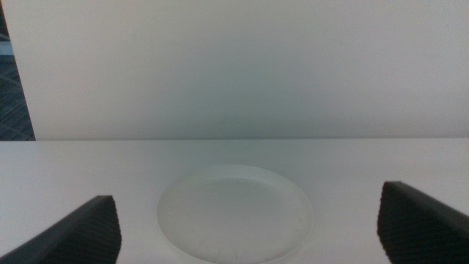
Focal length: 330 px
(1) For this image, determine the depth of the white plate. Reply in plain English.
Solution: 41 cm from the camera.
